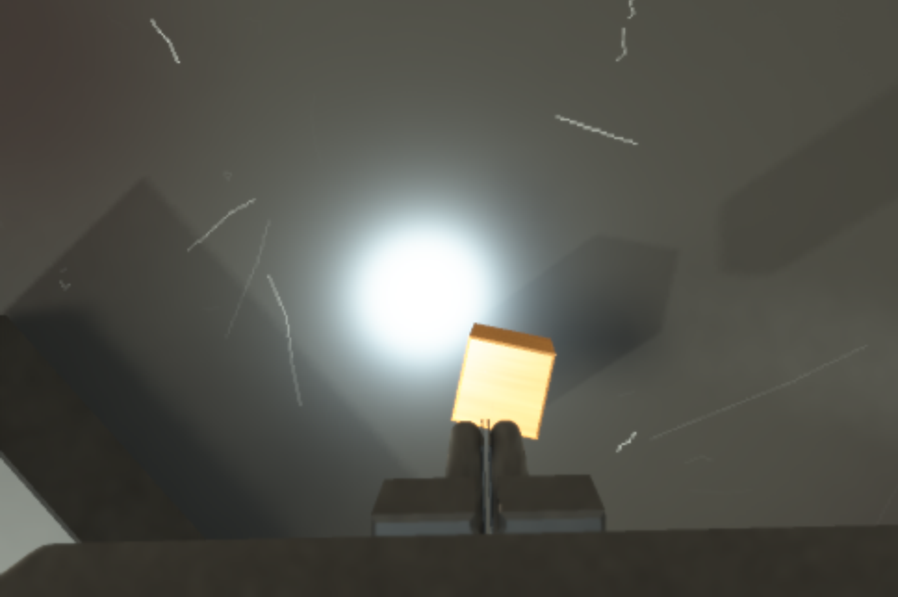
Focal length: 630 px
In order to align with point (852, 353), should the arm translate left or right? right
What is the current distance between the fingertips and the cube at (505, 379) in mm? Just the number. 29
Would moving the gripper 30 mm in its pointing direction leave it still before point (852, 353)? yes
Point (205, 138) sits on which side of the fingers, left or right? left
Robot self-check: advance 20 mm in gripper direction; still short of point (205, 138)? yes
